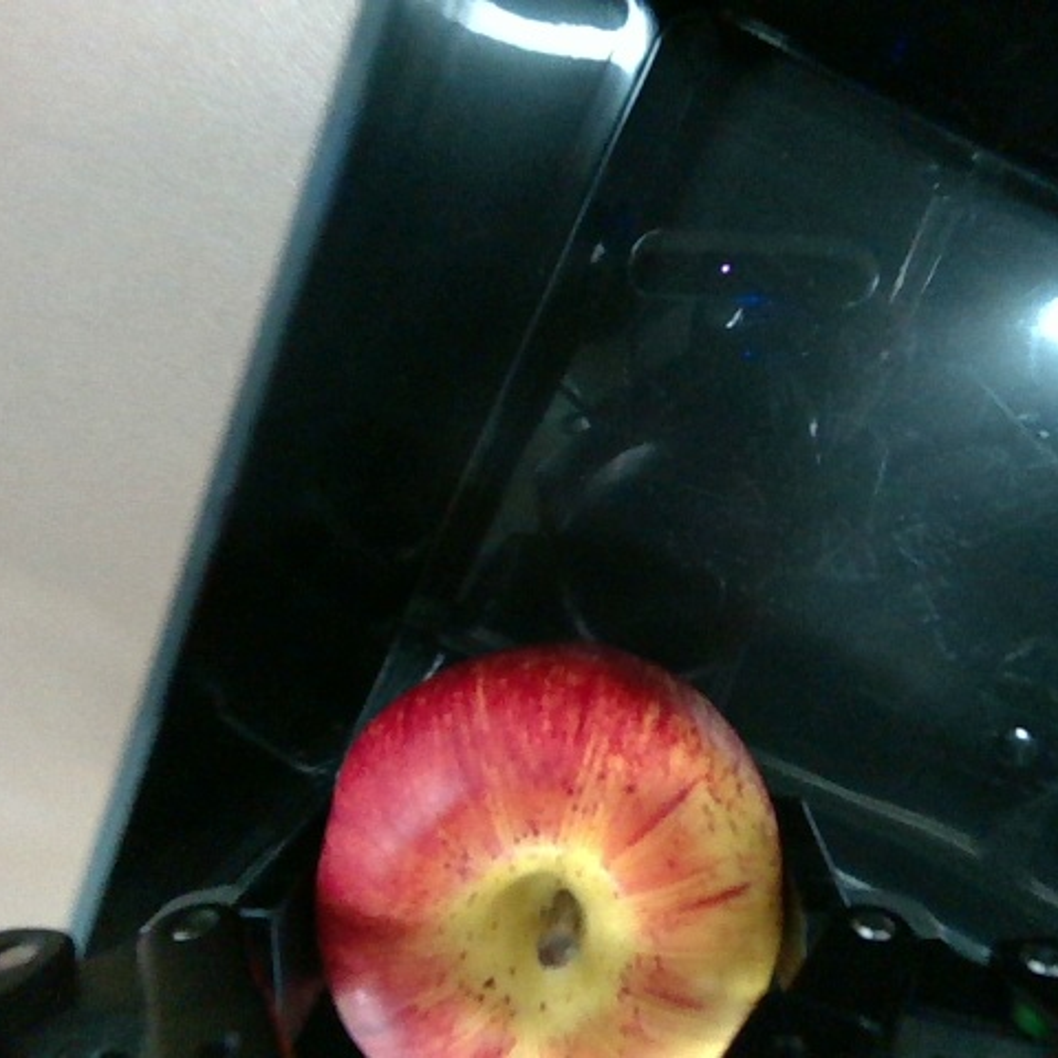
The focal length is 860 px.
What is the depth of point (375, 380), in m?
0.14
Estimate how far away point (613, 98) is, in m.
0.18
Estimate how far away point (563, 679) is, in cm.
12.5
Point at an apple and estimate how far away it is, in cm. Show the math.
Position in the image: (547, 882)
Edges: (322, 850), (779, 850)
Size in pixels = 779 - 322 = 457 px
Actual size ≈ 6.6 cm
Distance from the camera = focal length · actual size / size in pixels = 860 · 6.6 / 457 = 12.4 cm
